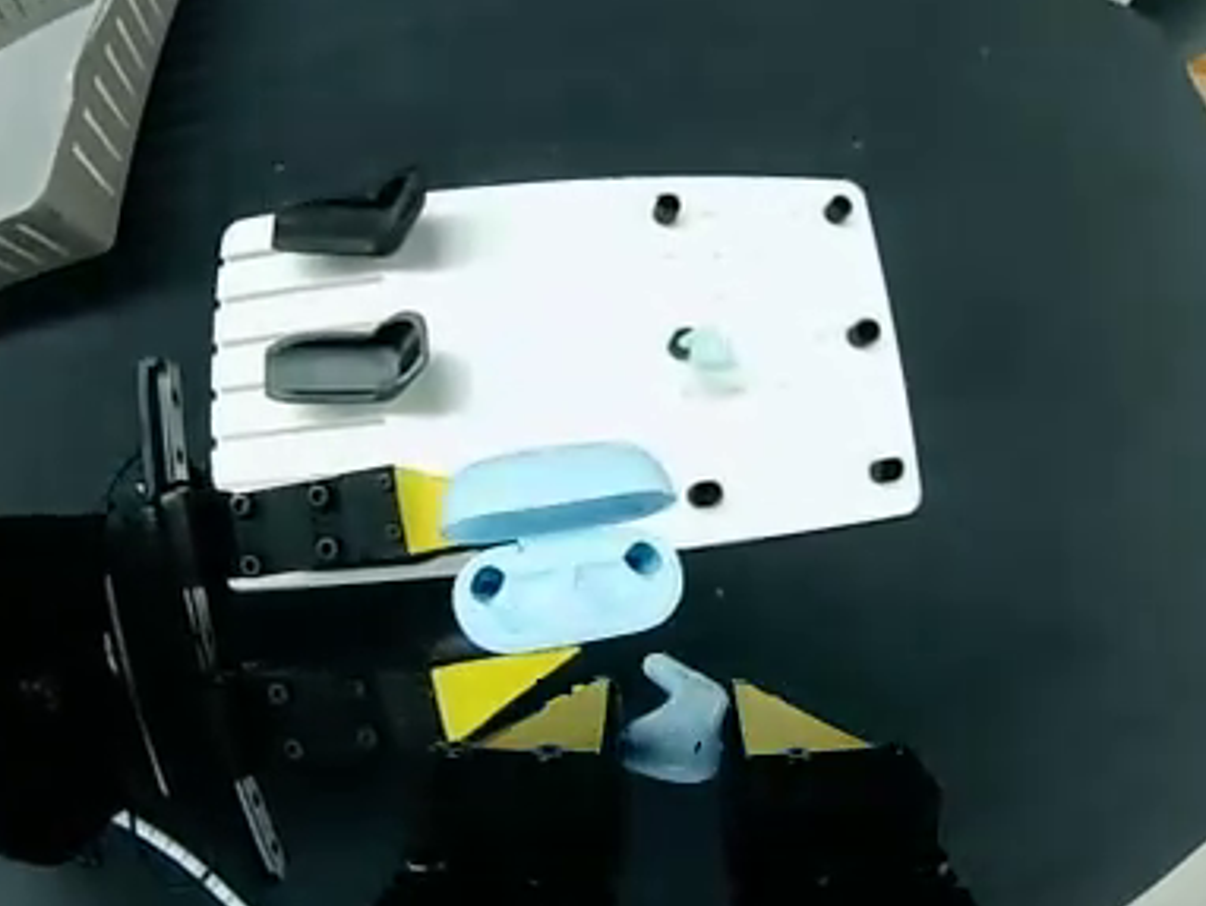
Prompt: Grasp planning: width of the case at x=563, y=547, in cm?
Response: 4.1 cm

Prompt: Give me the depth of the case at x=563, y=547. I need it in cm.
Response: 13.9 cm

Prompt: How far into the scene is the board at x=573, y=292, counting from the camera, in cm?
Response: 26.4 cm

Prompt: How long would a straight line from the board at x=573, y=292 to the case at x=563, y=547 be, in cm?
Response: 15.1 cm

